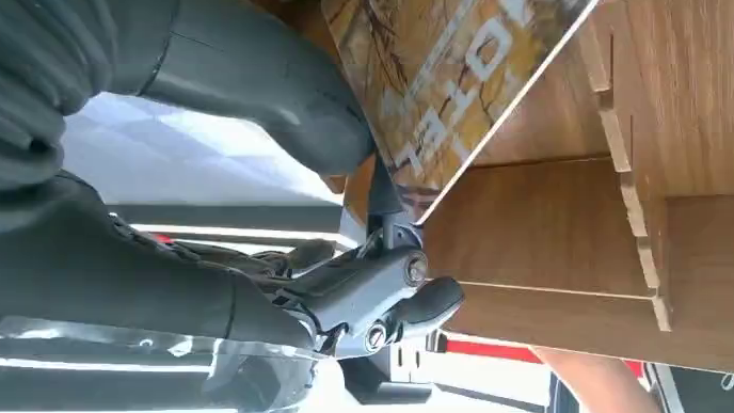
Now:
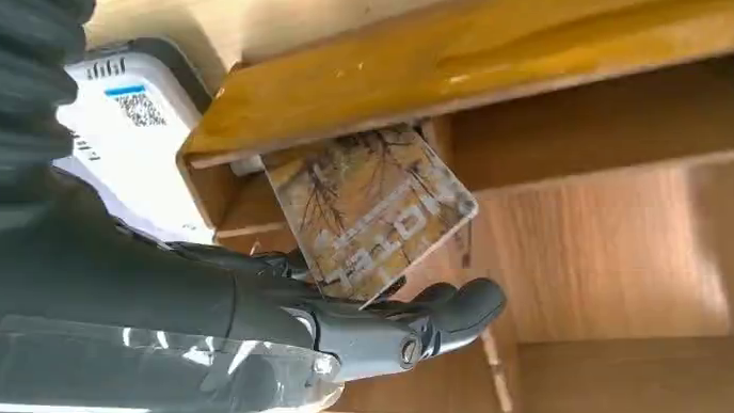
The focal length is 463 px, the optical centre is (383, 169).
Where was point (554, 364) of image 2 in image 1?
[718, 223]
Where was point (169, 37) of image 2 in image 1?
out of view
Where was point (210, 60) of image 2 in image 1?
out of view
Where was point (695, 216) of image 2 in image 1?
out of view
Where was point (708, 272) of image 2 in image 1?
out of view
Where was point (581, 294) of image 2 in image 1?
out of view
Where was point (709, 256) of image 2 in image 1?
out of view
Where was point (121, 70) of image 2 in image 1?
out of view
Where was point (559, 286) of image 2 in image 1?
out of view
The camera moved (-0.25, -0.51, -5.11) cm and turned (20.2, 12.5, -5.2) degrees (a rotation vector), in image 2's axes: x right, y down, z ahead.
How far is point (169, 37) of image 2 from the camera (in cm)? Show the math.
In image 1: out of view, so can't triangulate
Estimated depth ~ 21.2 cm
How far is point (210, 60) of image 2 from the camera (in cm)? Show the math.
In image 1: out of view, so can't triangulate
Estimated depth ~ 21.9 cm
